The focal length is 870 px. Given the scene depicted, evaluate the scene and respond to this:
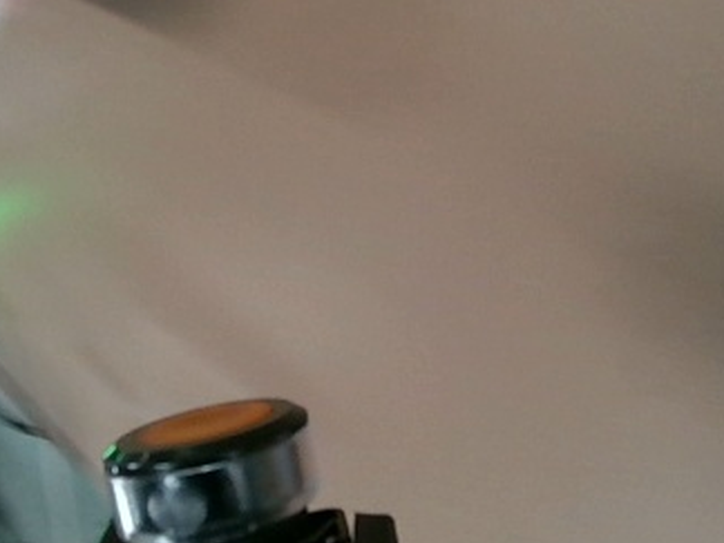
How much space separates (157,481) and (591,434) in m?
0.33

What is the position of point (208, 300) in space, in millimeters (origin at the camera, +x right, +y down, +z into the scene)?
(-108, 20, 603)

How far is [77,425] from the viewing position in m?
0.88

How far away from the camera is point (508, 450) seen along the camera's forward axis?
0.47 m

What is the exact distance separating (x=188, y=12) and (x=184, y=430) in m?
0.39

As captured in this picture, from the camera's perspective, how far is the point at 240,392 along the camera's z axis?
2.064ft

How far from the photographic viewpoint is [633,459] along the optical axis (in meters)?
0.41

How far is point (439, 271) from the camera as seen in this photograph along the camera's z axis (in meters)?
0.44

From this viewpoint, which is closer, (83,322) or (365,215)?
(365,215)

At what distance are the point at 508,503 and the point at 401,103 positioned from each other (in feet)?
0.75

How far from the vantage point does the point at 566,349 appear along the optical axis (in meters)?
0.41

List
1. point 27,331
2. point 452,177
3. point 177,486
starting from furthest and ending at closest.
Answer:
1. point 27,331
2. point 452,177
3. point 177,486

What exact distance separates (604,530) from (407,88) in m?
0.24

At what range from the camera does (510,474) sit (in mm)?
474

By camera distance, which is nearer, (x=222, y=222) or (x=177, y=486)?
(x=177, y=486)

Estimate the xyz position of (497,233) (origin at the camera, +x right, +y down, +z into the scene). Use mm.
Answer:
(63, -18, 410)

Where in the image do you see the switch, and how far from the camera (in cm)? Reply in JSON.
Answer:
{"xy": [211, 474], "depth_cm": 13.5}

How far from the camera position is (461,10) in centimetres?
37.0
